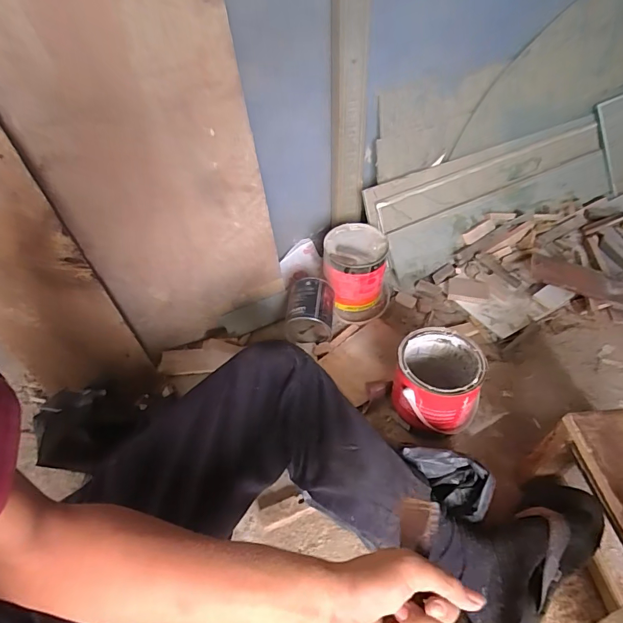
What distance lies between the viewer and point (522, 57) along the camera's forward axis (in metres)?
1.068

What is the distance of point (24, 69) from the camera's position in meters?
0.570

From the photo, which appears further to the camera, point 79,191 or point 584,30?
point 584,30

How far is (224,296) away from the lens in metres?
0.941

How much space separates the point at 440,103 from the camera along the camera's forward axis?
1042 mm

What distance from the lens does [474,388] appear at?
0.683 metres

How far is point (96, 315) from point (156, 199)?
0.243m

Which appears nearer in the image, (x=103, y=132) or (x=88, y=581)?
(x=88, y=581)

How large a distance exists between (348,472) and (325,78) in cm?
75.2

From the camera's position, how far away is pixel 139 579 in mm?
322

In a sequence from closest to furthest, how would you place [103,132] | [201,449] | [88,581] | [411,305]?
[88,581], [201,449], [103,132], [411,305]

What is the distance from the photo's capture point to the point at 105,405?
739mm

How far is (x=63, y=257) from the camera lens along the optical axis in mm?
683

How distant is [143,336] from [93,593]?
0.637 meters

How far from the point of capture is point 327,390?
0.573 meters

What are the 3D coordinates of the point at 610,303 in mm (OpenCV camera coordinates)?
(704, -20, 957)

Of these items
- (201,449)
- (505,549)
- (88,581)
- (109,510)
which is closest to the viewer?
(88,581)

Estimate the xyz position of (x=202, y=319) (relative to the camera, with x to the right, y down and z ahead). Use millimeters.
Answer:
(-255, 20, 952)

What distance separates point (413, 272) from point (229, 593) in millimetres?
873

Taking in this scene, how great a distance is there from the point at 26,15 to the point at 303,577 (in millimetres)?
749

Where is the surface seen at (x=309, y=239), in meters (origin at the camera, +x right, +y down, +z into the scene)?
(-0.006, -0.193, 1.094)

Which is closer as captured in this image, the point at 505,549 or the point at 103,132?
the point at 505,549

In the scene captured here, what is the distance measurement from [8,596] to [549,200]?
1.418m
